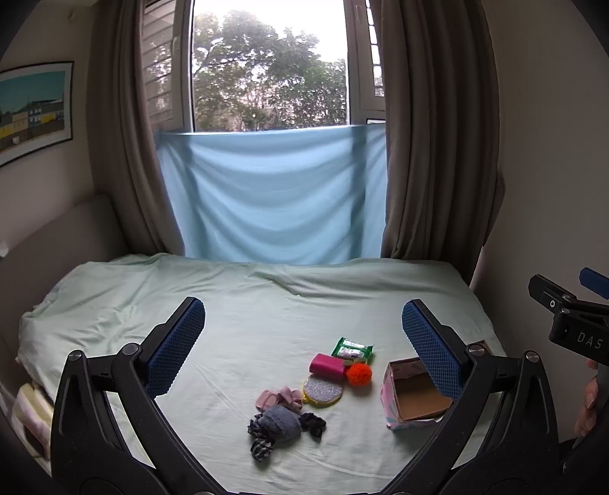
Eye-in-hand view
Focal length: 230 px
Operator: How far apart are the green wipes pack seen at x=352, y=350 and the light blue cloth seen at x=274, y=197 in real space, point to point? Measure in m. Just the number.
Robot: 0.793
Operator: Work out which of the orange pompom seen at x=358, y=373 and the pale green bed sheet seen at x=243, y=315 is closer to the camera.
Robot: orange pompom
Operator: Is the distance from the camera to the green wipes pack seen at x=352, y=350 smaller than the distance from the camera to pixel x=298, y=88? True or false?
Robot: true
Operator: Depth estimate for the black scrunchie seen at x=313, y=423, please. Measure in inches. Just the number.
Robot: 17.4
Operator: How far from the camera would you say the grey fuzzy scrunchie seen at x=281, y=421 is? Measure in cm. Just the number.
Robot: 42.7
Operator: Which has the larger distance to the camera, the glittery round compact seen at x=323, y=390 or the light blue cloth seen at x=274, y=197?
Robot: light blue cloth
